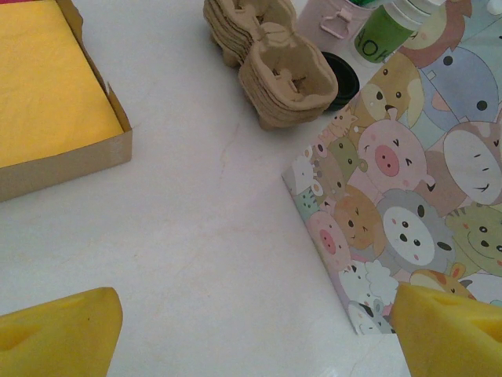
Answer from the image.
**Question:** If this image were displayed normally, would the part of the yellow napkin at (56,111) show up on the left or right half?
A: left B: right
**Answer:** A: left

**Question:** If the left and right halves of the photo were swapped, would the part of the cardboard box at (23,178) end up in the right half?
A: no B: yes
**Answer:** B: yes

